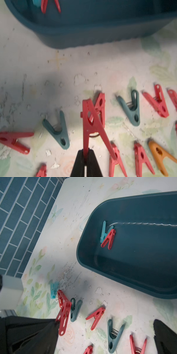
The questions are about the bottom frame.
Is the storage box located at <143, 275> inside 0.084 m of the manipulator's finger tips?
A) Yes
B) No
B
